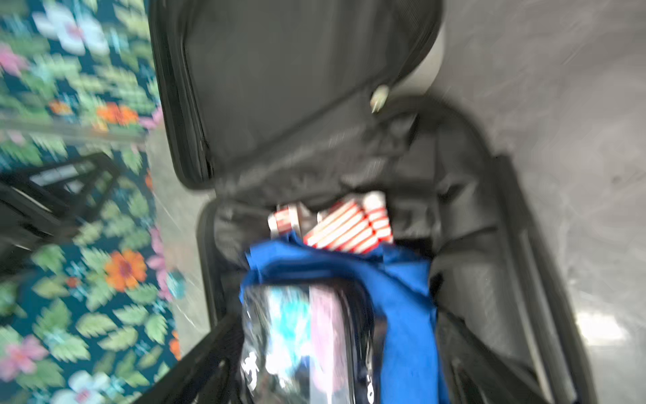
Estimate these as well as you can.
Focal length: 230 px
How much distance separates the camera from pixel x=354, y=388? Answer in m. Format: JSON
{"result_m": 0.224}
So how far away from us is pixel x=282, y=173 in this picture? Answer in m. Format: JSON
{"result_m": 0.237}
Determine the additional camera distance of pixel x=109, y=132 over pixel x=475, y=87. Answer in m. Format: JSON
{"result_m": 0.479}
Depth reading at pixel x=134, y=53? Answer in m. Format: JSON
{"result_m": 0.496}
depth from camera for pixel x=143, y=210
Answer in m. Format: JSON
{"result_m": 0.743}
